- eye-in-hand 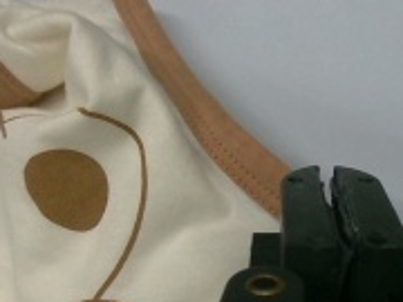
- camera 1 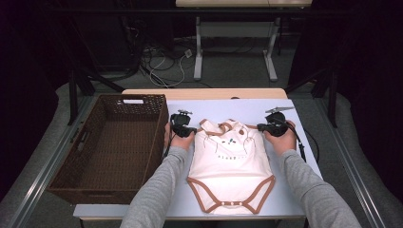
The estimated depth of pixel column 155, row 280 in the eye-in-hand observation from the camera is 12.3cm.
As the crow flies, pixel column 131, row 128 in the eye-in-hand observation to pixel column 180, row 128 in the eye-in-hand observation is 1.4cm.
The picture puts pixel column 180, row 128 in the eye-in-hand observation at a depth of 14.4cm.
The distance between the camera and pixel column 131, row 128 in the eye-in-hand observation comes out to 14.5cm.
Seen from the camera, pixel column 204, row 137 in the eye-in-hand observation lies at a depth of 14.9cm.
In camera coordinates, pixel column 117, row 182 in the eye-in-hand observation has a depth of 14.1cm.
